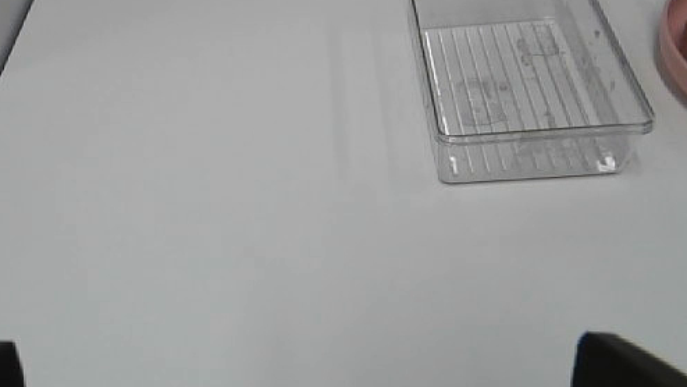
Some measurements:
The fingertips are 9.5 inches off the table.
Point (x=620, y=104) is 1.1 inches above the table.
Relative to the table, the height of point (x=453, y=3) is 0.8 inches.
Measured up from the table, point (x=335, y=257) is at 0.0 inches.
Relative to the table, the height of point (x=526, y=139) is 1.7 inches.
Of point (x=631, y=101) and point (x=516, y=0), point (x=516, y=0) is lower.
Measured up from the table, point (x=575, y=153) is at 0.8 inches.
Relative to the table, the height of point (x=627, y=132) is 1.6 inches.
